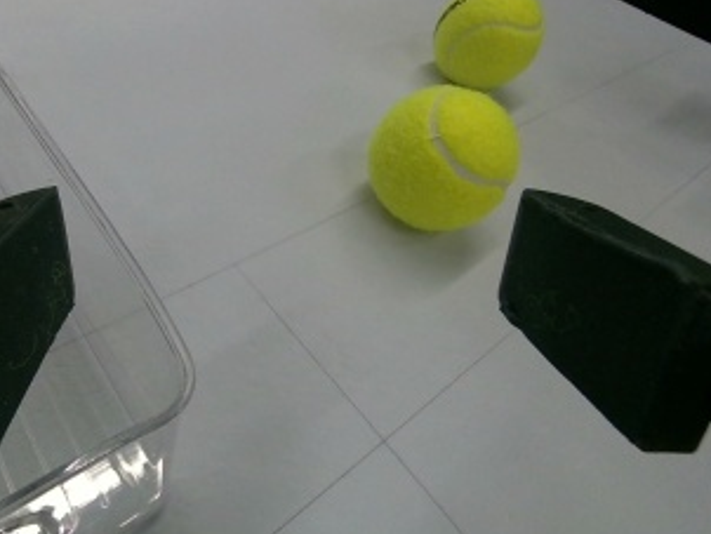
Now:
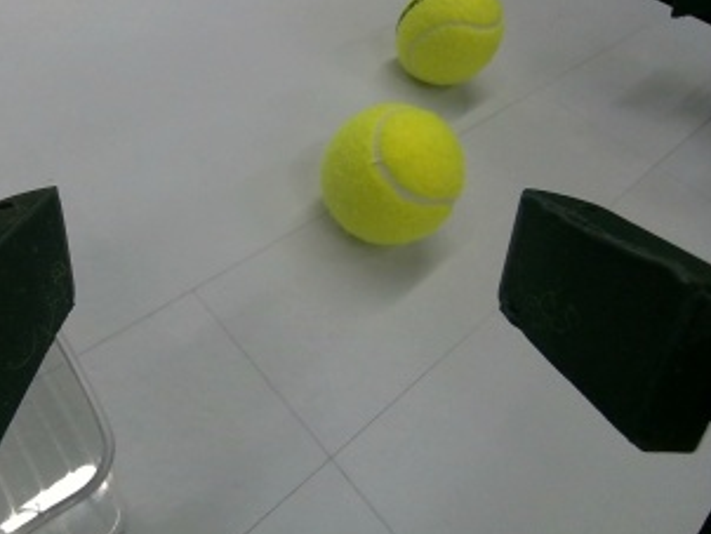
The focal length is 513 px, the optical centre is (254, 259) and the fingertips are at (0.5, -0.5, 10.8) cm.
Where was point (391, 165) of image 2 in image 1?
[450, 142]
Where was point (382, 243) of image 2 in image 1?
[430, 228]
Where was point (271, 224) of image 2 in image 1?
[314, 206]
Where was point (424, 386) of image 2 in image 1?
[478, 373]
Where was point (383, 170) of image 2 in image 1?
[441, 146]
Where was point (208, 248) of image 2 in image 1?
[250, 225]
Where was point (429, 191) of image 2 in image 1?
[488, 170]
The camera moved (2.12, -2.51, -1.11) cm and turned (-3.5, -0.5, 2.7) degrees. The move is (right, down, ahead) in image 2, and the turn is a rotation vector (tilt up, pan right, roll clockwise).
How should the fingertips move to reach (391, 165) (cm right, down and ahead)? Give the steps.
Same point in image 1: (450, 142)
Lens distortion: small
Without the rotation = (450, 142) rotated by (3.5, 0.5, -2.7) degrees = (452, 99)
Parallax in y = 99 - 165 = -66 px
Pixels from centre = 99 - 259 = -160 px
Depth = (focal length * move down - pixels from centre * move ahead) / parallax = (513 * (-2.51) - (-160) * (-1.11)) / (-66) = (-1287.63 - 177.6) / (-66) = -1465.23 / (-66) = 22.2 cm
Right of the camera = (x - centre x) * depth / focal length = (391 - 254) * 22.2 / 513 = 5.9 cm
Down from the camera = (y - centre y) * depth / focal length = (165 - 259) * 22.2 / 513 = -4.1 cm
From the fingertips = (right, down, depth) - fingertips = (5.9, -4.1, 22.2) - (0.5, -0.5, 10.8) = (5.4, -3.6, 11.4) cm
Between the fingers? no
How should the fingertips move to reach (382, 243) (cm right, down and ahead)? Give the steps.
Same point in image 1: (430, 228)
Lens distortion: small
Without the rotation = (430, 228) rotated by (3.5, 0.5, -2.7) degrees = (434, 188)
Parallax in y = 188 - 243 = -55 px
Pixels from centre = 188 - 259 = -71 px
Depth = (focal length * move down - pixels from centre * move ahead) / parallax = (513 * (-2.51) - (-71) * (-1.11)) / (-55) = (-1287.63 - 78.81) / (-55) = -1366.44 / (-55) = 24.8 cm
Right of the camera = (x - centre x) * depth / focal length = (382 - 254) * 24.8 / 513 = 6.2 cm
Down from the camera = (y - centre y) * depth / focal length = (243 - 259) * 24.8 / 513 = -0.8 cm
From the fingertips = (right, down, depth) - fingertips = (6.2, -0.8, 24.8) - (0.5, -0.5, 10.8) = (5.7, -0.3, 14.0) cm
Between the fingers? no
